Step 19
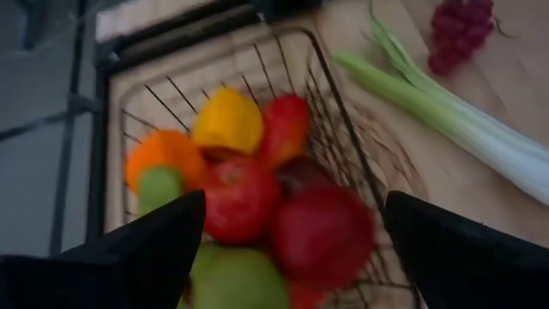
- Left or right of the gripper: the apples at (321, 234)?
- Right
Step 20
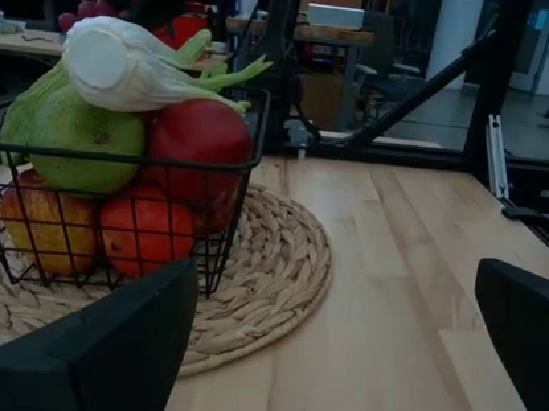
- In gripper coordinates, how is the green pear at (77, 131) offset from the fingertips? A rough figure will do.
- 0.16 m left, 0.01 m up and 0.18 m forward
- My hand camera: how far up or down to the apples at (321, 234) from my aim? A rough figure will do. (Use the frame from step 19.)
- 0.06 m down
